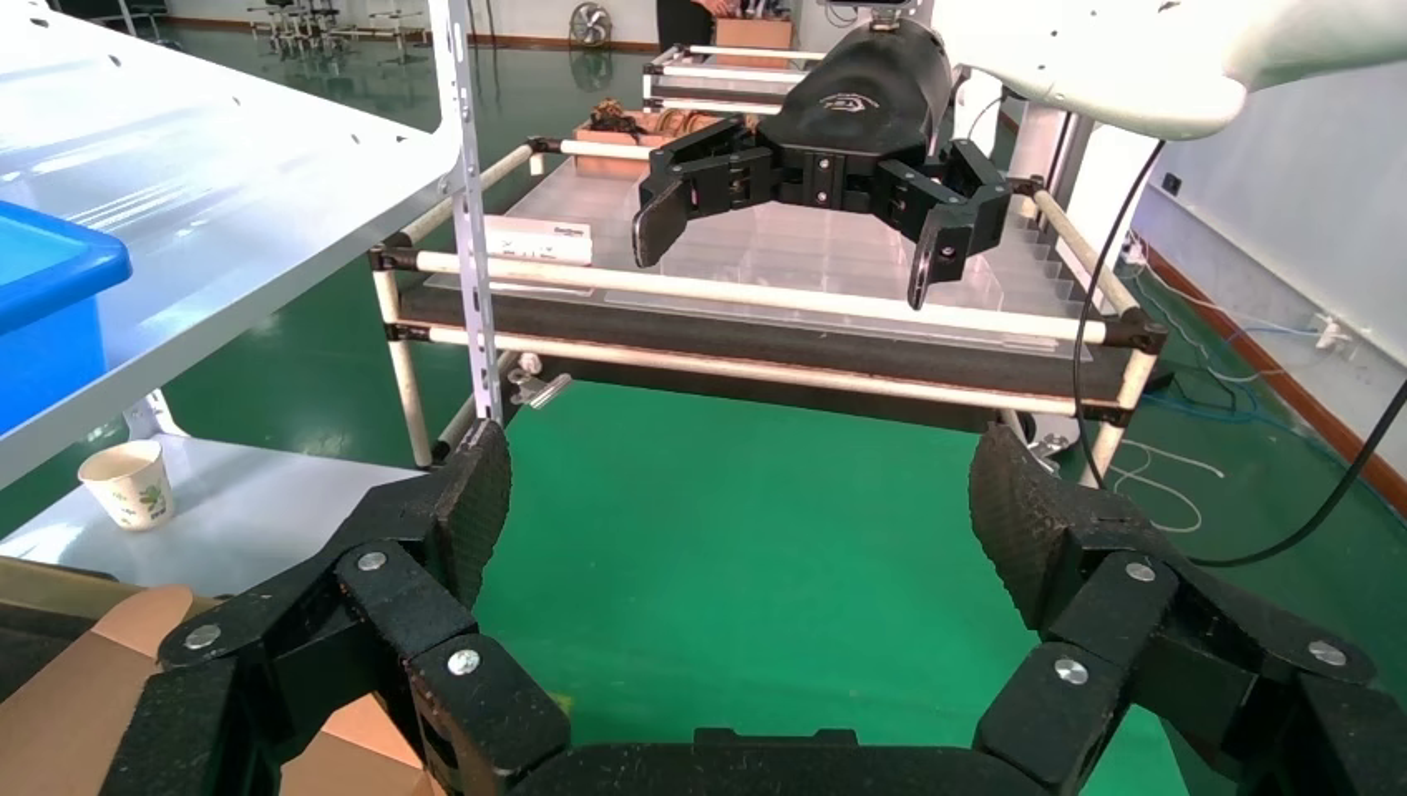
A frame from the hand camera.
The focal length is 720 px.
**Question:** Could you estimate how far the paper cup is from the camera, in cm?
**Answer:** 75.5

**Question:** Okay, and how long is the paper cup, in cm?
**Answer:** 9.6

